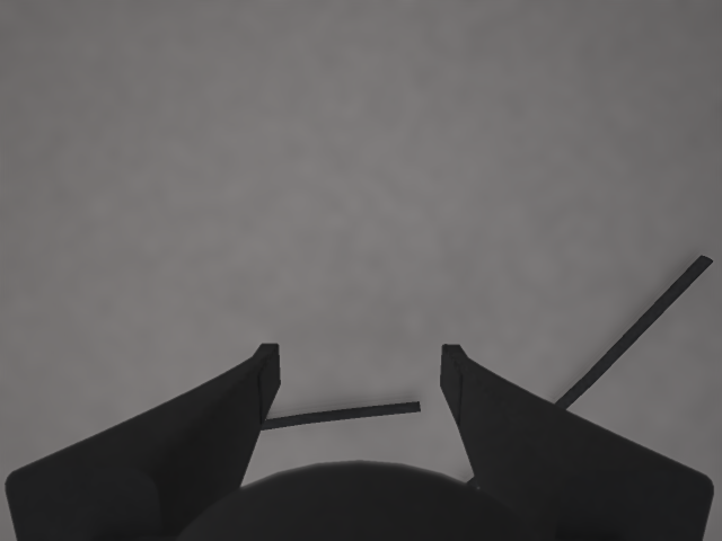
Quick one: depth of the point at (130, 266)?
146mm.
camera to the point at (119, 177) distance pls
138mm.
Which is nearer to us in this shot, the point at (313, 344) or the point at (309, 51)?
The point at (309, 51).
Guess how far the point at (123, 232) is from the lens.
143mm.
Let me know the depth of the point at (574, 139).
132mm.
